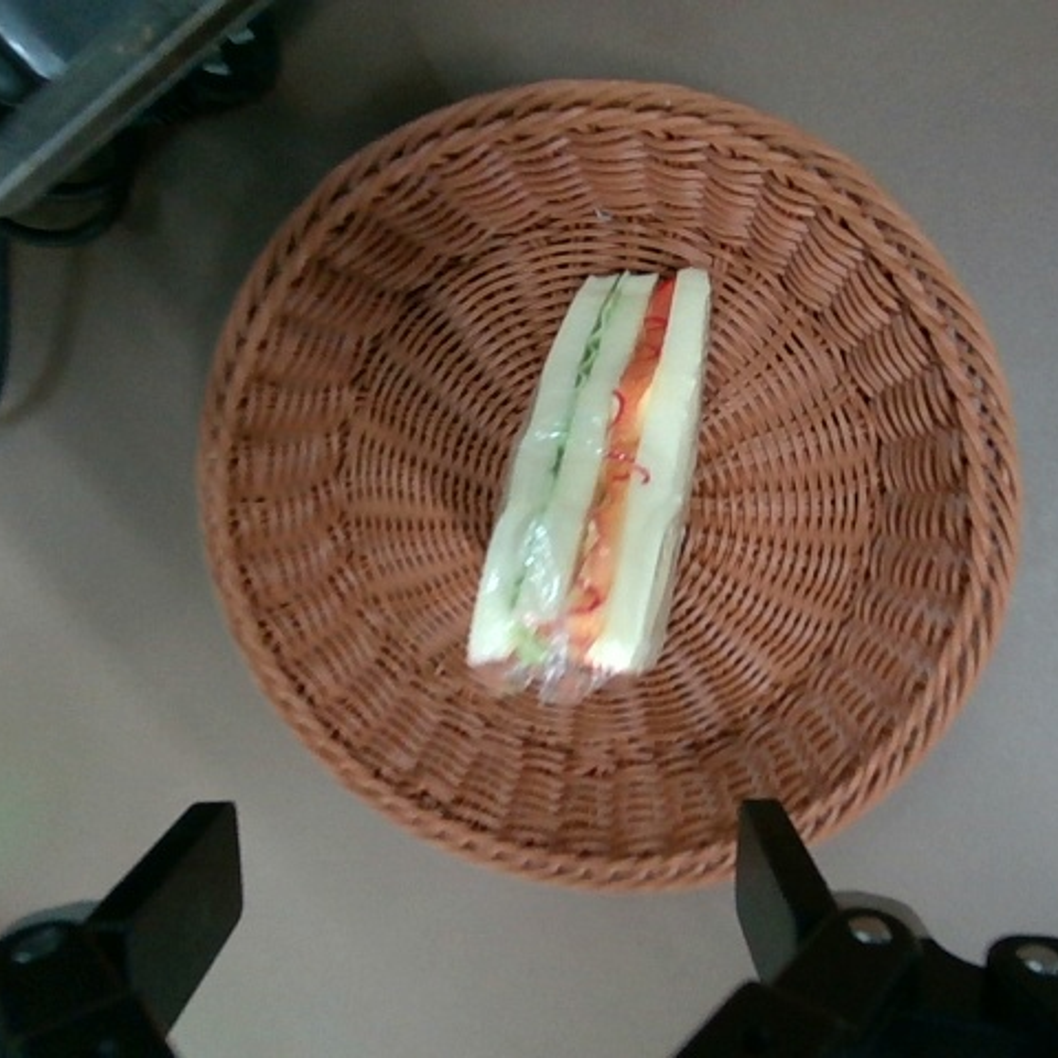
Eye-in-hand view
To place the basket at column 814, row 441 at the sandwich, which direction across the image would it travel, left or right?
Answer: left
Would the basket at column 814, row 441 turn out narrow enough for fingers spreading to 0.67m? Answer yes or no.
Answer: yes
